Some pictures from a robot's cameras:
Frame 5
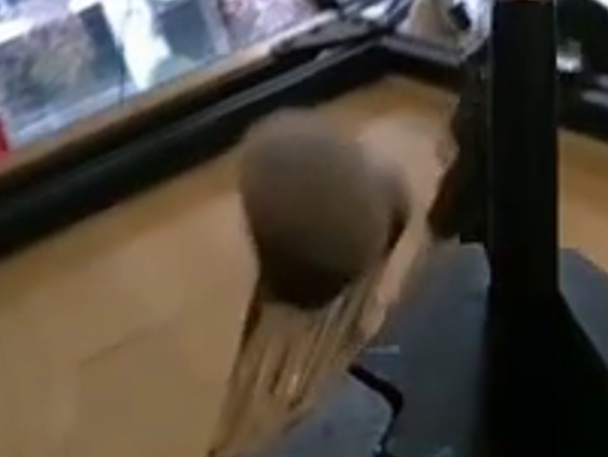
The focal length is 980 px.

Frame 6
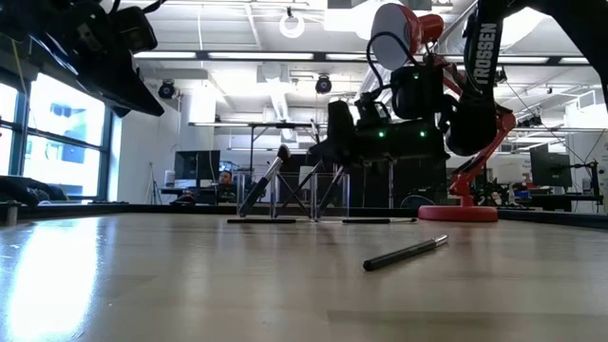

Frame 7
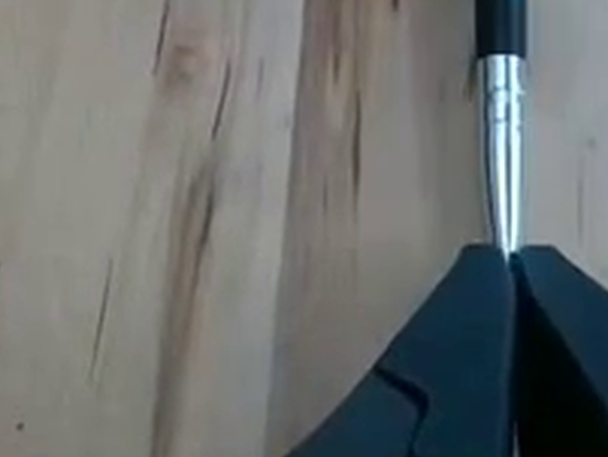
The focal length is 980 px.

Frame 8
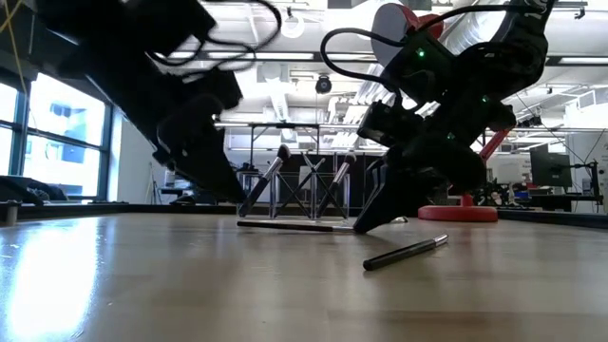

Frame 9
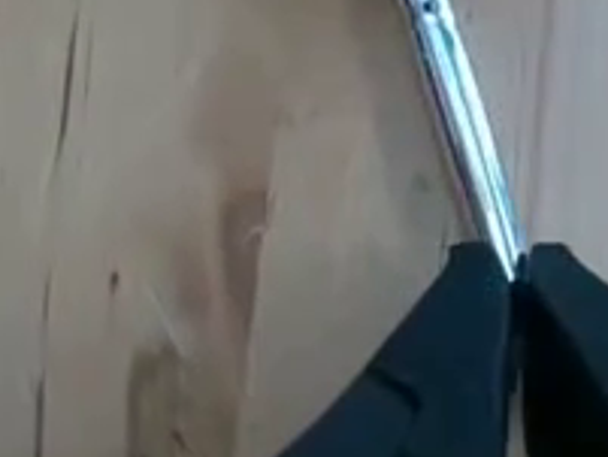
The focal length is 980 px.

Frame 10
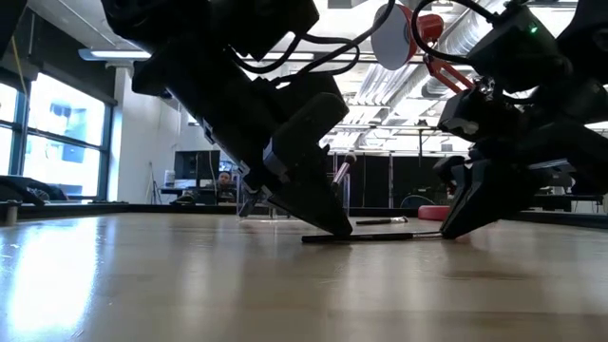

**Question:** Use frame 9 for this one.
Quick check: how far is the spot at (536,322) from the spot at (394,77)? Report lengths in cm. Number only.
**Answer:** 3.3

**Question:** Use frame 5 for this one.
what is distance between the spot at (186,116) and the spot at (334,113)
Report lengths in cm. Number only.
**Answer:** 8.8

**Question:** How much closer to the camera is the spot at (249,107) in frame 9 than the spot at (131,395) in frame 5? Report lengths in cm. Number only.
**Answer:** 26.0

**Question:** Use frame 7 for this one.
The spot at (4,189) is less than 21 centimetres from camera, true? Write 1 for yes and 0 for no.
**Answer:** 1

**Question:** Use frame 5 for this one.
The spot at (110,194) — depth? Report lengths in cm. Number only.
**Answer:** 54.3

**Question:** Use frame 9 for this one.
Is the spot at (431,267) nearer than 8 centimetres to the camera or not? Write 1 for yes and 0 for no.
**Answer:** 0

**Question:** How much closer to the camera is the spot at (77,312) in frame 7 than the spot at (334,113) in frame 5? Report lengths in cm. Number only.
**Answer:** 44.8

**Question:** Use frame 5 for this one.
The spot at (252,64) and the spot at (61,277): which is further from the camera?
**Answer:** spot at (252,64)

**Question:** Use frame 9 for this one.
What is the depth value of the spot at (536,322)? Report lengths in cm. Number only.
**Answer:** 8.9

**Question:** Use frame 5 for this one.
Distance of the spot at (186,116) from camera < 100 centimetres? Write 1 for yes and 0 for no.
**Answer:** 1

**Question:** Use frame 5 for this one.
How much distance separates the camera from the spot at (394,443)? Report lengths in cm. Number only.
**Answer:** 6.5

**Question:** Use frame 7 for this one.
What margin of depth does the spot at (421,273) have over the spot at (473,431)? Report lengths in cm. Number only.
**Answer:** 3.3

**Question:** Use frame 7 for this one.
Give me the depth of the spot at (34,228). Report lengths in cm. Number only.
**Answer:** 10.4

